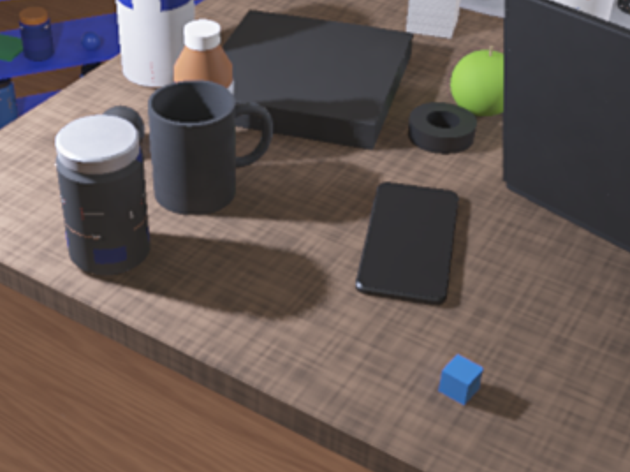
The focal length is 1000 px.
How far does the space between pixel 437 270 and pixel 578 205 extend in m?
0.141

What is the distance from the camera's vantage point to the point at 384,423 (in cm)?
69.3

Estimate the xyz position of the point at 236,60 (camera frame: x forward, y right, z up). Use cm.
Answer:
(102.1, -8.0, 18.0)

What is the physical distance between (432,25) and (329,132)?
0.254 m

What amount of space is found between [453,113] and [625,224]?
217 mm

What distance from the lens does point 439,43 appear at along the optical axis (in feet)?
3.700

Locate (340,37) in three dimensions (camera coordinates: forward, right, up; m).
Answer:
(1.067, 0.027, 0.210)

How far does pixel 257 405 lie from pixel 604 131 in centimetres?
33.4

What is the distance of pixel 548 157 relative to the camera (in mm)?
845

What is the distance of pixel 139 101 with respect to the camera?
1010mm

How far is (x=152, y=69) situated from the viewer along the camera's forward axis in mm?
1010

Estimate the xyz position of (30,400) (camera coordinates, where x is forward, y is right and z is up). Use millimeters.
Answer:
(1868, -540, -314)

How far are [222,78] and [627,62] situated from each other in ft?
1.108

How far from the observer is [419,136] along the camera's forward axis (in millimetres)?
953

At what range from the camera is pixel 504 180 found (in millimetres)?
908

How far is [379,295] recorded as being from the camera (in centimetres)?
79.0

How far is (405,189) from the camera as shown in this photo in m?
0.894
